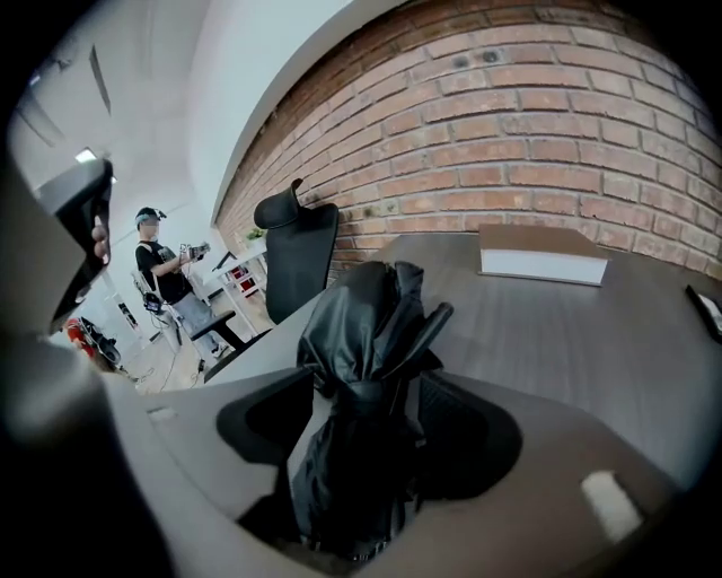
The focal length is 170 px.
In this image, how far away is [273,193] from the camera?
0.88m

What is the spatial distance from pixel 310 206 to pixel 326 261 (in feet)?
1.11

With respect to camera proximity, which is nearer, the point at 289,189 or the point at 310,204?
the point at 289,189

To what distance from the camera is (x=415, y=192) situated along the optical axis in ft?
1.45

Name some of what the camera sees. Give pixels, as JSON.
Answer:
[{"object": "umbrella", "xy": [361, 327]}]

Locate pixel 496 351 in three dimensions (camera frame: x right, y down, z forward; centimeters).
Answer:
(13.3, 6.5, 13.8)

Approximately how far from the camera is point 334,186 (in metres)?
0.60

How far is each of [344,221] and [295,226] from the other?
236mm

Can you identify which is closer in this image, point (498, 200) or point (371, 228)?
point (498, 200)

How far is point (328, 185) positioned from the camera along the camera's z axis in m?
0.62

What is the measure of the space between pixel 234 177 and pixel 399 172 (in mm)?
1552

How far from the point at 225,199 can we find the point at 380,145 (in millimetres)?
2128

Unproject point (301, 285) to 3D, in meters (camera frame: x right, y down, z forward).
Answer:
(-0.259, -0.006, 0.692)

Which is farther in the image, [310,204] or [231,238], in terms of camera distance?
[231,238]

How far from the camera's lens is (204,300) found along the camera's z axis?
265.7 cm

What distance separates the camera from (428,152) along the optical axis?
358 mm

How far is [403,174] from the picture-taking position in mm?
431

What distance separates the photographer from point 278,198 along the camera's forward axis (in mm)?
588
